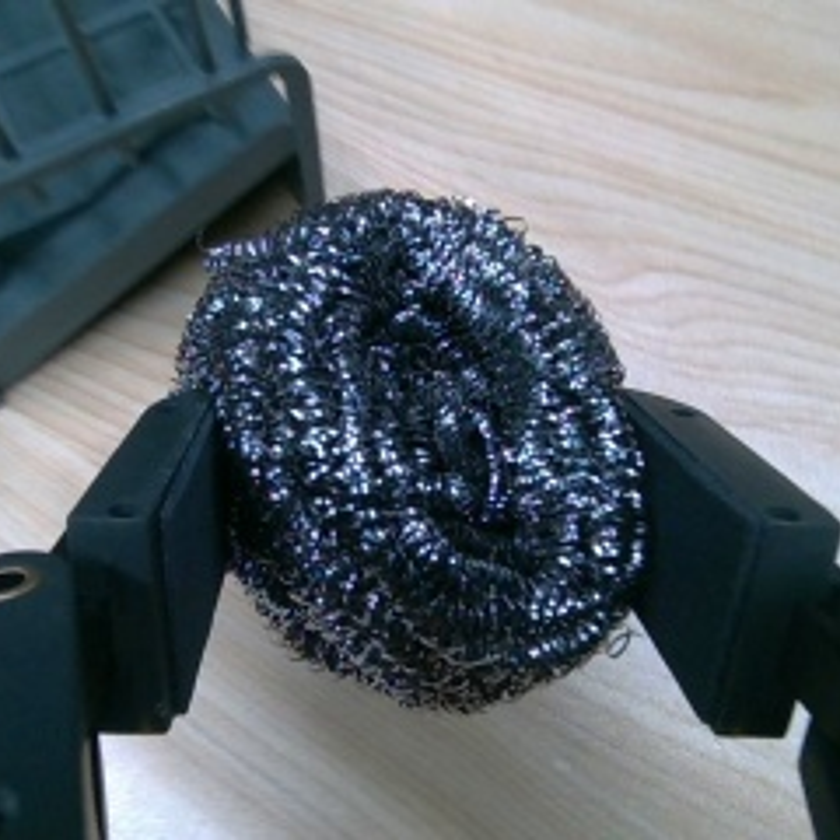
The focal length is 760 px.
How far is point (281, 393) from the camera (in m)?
0.088
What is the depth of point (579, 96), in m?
0.211
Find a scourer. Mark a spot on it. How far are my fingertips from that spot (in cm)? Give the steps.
Where the fingertips would meet: at (415, 463), depth ≈ 11.2 cm
Scourer: at (400, 358), depth ≈ 9.3 cm
Ahead = object depth - fingertip depth = 9.3 - 11.2 = -1.9 cm
Right of the fingertips ≈ -0.3 cm
Down from the fingertips ≈ -1.4 cm
Distance = √(ahead² + right² + down²) = √((-1.9)² + (-0.3)² + (-1.4)²) = 2.4 cm
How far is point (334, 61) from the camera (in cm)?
22.3
